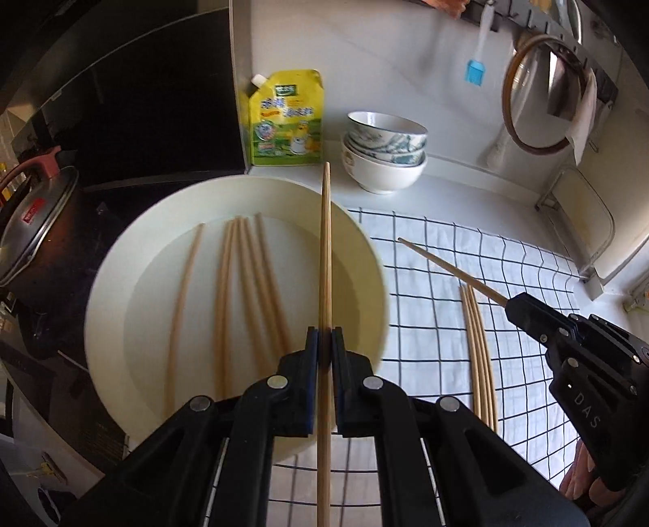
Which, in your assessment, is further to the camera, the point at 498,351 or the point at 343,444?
the point at 498,351

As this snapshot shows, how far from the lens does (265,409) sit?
6.5cm

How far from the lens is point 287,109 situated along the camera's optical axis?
1.142 ft

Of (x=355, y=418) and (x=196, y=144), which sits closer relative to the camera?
(x=355, y=418)

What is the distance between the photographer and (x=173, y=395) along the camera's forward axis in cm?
17.6

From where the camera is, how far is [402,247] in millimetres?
314

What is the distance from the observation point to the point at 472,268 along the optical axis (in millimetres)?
310

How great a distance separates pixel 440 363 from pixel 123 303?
0.361 meters

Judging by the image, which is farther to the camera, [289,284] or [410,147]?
[410,147]

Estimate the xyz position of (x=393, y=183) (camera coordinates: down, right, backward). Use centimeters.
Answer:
(-12.8, 10.0, -33.3)

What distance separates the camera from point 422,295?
28.2cm

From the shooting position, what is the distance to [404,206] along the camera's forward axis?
0.375 meters

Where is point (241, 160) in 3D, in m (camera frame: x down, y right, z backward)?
(-0.186, -0.139, -0.370)

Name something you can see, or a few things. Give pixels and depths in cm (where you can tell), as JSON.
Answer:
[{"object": "blue silicone brush", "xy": [475, 71]}, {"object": "lidded pot", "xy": [37, 227]}, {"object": "wide cream bowl", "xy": [357, 239], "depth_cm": 23.1}, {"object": "wooden chopstick", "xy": [325, 251]}, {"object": "round lid", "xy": [544, 93]}, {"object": "yellow-green refill pouch", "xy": [286, 118], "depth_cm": 35.7}]

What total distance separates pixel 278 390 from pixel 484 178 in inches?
21.57

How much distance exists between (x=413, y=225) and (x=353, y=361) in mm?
276

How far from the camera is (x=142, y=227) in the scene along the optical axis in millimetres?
226

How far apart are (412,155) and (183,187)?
379mm
